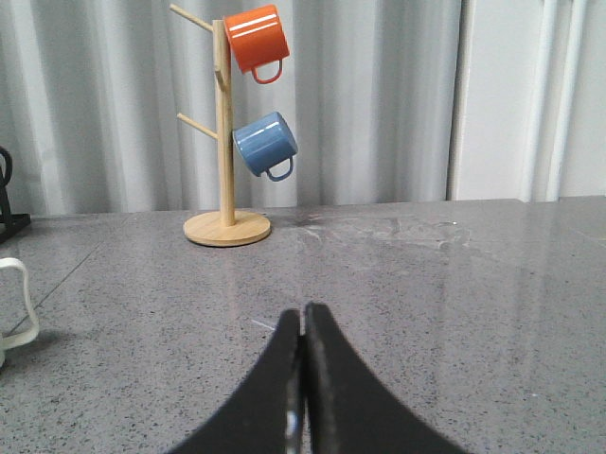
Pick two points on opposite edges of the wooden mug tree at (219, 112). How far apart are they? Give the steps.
Physical span ≈ 27.4 cm
Endpoints: (214, 20), (228, 246)
Span in the image = √((228 - 214)² + (246 - 20)²) = 226 px
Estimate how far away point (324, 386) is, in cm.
7.9
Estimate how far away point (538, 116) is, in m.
0.757
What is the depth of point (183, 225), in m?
0.716
